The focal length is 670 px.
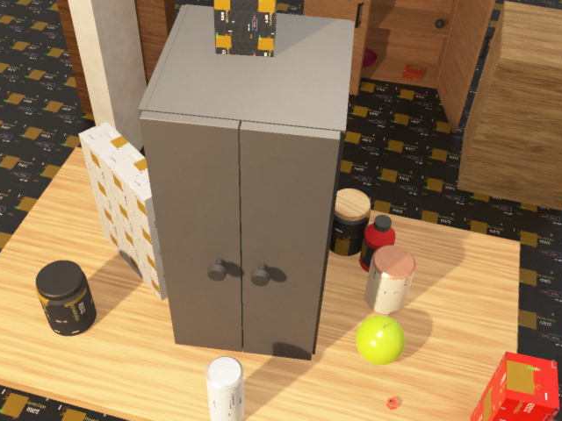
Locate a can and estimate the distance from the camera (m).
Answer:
(226, 388), 0.923 m

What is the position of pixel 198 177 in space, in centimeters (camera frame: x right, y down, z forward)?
(-10.2, -4.0, 81.5)

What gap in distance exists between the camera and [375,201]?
246.9 cm

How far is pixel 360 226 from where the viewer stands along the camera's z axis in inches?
47.00

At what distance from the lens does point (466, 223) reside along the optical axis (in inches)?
94.87

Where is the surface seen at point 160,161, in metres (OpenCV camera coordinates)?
(-0.145, -0.059, 0.803)

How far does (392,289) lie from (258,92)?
0.47 metres

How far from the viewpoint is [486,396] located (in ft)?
3.16

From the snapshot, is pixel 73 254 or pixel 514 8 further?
pixel 514 8

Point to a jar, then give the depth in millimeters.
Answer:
[66, 297], 1043 millimeters

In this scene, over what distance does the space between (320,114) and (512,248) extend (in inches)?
26.67

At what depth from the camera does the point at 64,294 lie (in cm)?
103.7

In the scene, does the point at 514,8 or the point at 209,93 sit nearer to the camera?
the point at 209,93

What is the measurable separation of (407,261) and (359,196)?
0.527ft

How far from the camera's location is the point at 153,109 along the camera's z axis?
0.77 m

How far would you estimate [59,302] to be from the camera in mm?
1046

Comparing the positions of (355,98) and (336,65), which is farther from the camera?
(355,98)

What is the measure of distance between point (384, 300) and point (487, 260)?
0.838 feet

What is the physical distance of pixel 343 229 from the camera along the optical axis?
1195 millimetres
